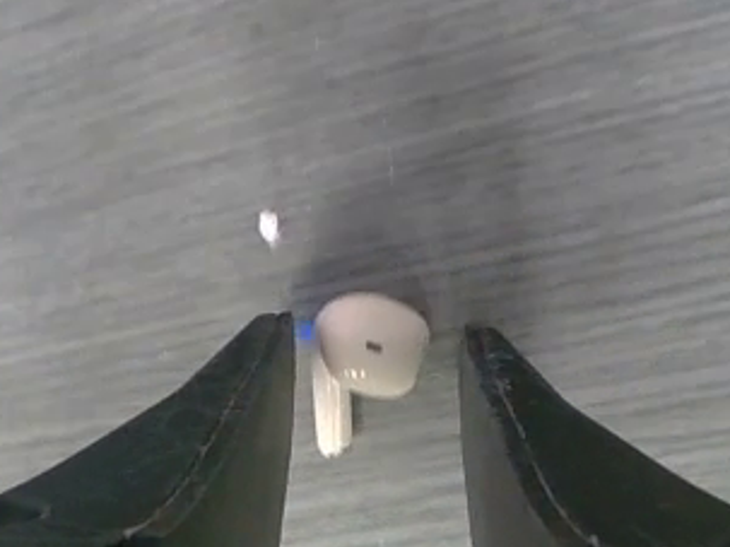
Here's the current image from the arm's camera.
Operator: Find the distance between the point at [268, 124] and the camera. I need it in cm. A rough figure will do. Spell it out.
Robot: Fourteen centimetres
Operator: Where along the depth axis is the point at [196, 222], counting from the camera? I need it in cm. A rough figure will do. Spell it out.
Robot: Fourteen centimetres
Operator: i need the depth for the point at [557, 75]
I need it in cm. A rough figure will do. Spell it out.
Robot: Thirteen centimetres
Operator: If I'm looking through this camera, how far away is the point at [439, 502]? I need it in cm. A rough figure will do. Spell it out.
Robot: Fifteen centimetres
